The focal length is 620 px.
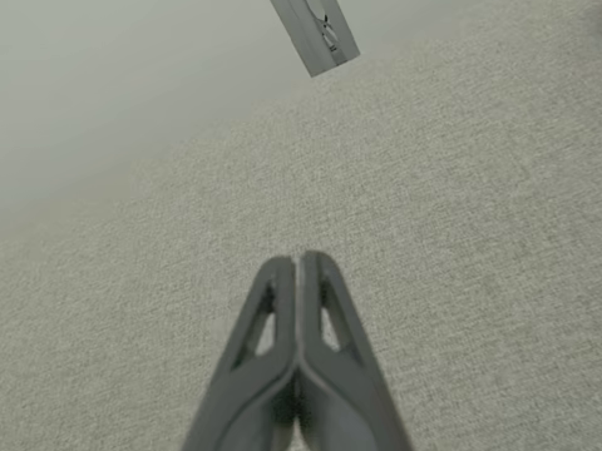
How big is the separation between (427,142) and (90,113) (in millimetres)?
589

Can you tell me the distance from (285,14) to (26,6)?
0.967 ft

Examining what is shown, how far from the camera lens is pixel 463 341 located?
20.8cm

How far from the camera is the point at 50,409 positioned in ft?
0.912

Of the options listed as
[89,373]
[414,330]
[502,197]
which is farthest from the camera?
[89,373]

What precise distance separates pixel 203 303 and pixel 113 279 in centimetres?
7.9

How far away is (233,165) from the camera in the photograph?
0.380m

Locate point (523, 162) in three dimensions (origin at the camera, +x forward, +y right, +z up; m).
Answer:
(0.260, 0.092, 0.026)

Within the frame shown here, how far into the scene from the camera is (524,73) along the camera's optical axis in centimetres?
31.4

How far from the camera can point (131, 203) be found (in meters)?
0.410

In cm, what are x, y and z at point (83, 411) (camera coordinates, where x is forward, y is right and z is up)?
(26.7, -9.5, -8.1)

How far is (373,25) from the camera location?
725 millimetres

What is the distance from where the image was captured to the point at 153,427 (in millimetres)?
242

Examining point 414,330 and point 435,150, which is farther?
point 435,150

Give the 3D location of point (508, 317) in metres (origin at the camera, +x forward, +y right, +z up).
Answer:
(0.207, 0.068, -0.031)

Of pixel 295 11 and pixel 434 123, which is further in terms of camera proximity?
pixel 295 11

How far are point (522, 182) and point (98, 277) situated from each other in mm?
230

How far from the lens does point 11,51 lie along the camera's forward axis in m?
0.729

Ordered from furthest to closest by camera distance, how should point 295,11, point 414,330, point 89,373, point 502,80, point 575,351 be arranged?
point 295,11 → point 502,80 → point 89,373 → point 414,330 → point 575,351

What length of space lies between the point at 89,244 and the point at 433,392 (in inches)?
10.25

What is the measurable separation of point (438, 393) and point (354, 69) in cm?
28.6

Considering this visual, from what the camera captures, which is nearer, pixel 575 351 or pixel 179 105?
pixel 575 351

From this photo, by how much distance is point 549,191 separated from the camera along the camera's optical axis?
0.241 metres
